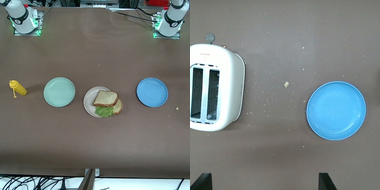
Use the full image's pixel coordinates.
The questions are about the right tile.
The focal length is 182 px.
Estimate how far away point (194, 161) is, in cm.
64.9
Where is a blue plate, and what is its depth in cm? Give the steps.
Pixel: (336, 110)
Endpoints: (314, 132), (357, 89)
Size in the image = √((357 - 314)² + (132 - 89)²) = 61 px
Actual size ≈ 19.9 cm
Depth = focal length × actual size / size in the image = 182 × 19.9 / 61 = 59.4 cm
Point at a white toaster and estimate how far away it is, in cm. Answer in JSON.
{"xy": [212, 94], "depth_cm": 47.9}
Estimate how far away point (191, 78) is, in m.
0.449
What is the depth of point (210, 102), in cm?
47.9
